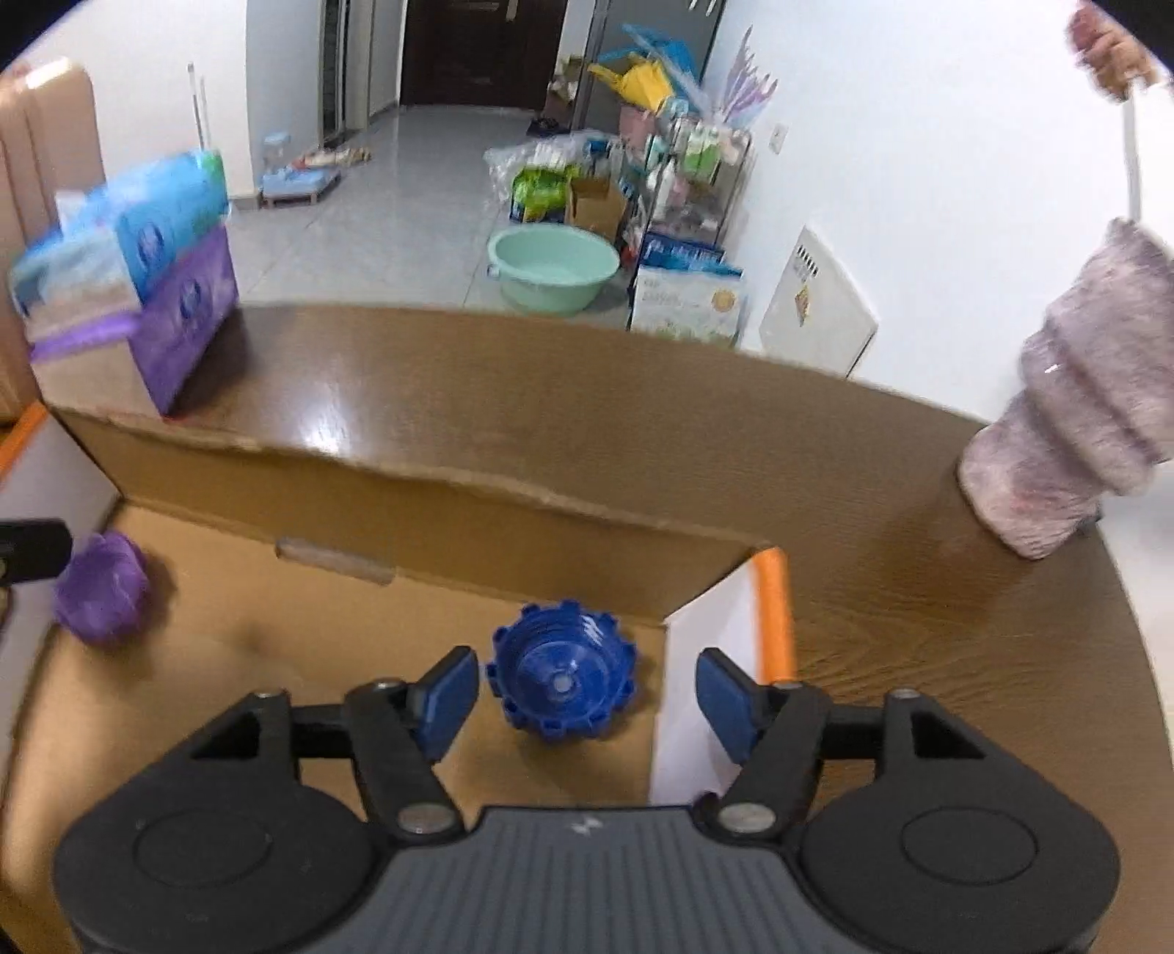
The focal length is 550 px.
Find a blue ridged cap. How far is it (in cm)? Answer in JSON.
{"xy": [562, 672], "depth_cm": 19.7}
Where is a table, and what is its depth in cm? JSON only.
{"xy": [918, 624], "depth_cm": 25.9}
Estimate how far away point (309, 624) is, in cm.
20.0
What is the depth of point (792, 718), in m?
0.08
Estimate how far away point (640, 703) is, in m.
0.21
